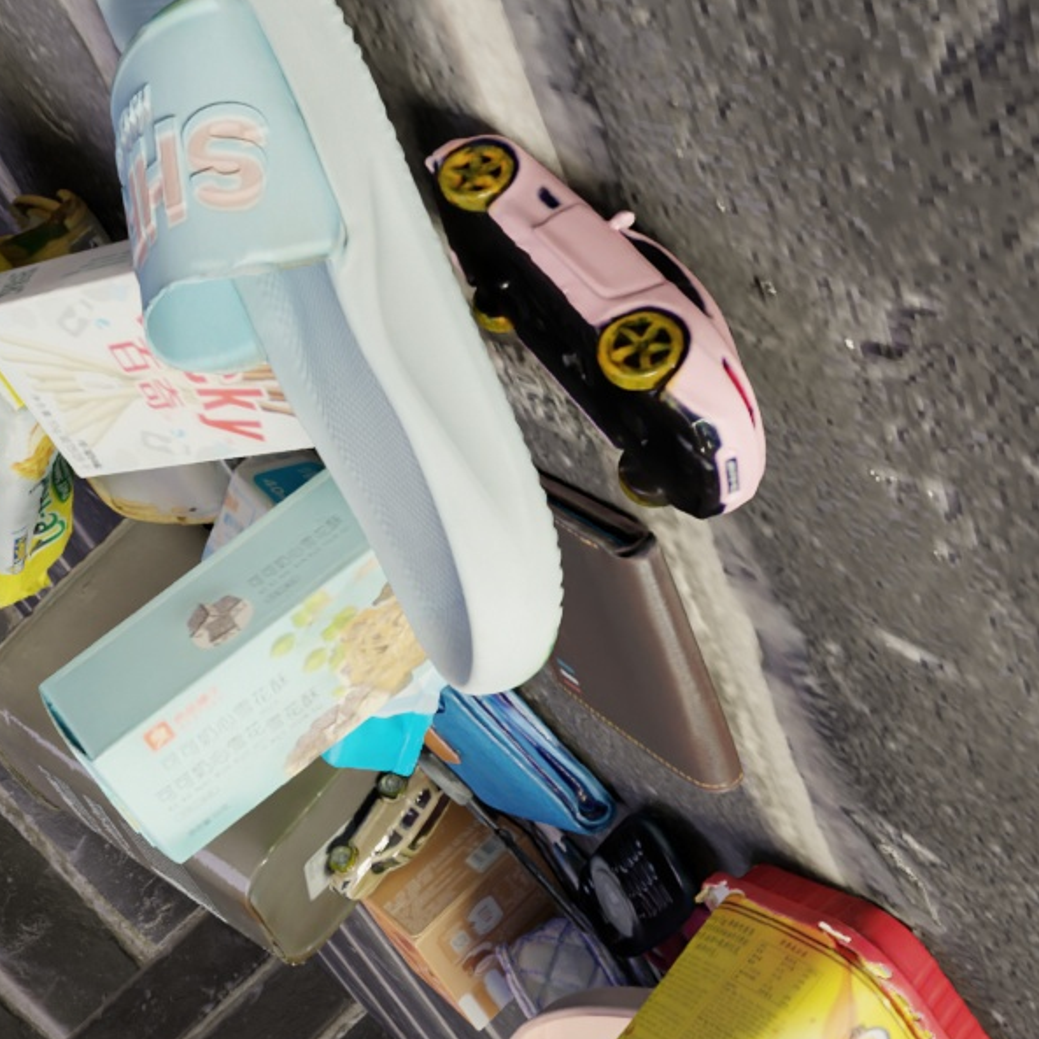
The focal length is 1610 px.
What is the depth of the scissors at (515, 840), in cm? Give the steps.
Edge pixels: (423, 752), (618, 963)
Actual size across the line of sight ≈ 15.5 cm
Size in pixels = √((618 - 423)² + (963 - 752)²) = 287 px
Distance = focal length · actual size / size in pixels = 1610 · 15.5 / 287 = 87.0 cm
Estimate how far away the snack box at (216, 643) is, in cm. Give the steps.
Edge pixels: (82, 767), (390, 583)
Actual size across the line of sight ≈ 13.3 cm
Size in pixels = √((390 - 82)² + (767 - 583)²) = 359 px
Distance = focal length · actual size / size in pixels = 1610 · 13.3 / 359 = 59.6 cm
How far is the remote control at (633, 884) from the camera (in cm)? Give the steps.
Edge pixels: (607, 833), (669, 941)
Actual size across the line of sight ≈ 5.7 cm
Size in pixels = √((669 - 607)² + (941 - 833)²) = 125 px
Distance = focal length · actual size / size in pixels = 1610 · 5.7 / 125 = 73.4 cm
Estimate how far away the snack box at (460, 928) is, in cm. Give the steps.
Edge pixels: (379, 884), (510, 1002)
Actual size across the line of sight ≈ 10.6 cm
Size in pixels = √((510 - 379)² + (1002 - 884)²) = 176 px
Distance = focal length · actual size / size in pixels = 1610 · 10.6 / 176 = 97.0 cm
